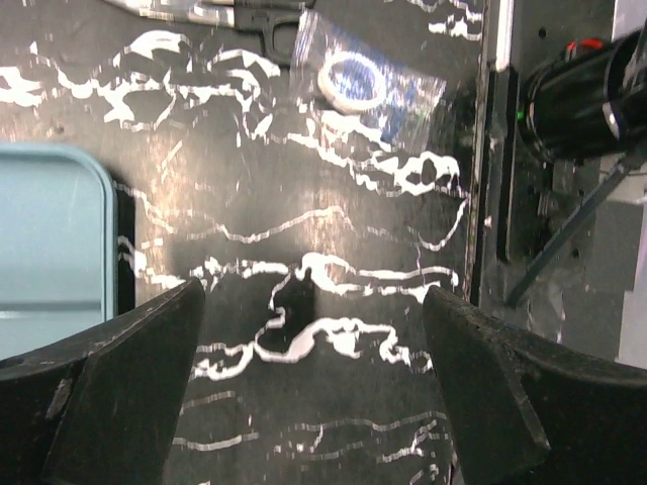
Operator: Can you tell if pixel 402,370 is more than 0.53 meters away from the camera?
Robot: no
Operator: Say which is more distant from the camera: pixel 28,168 or pixel 514,356. Reply in plain English.
Robot: Pixel 28,168 is farther.
Operator: I wonder if pixel 466,111 is further away from the camera than pixel 467,321.
Robot: yes
Operator: distance from camera to pixel 526,248, in metres? Reply in plain English.
Robot: 0.261 meters.
Operator: What depth does the camera see pixel 292,109 at, in metres? Reply in plain English.
Robot: Close to 0.227 meters.
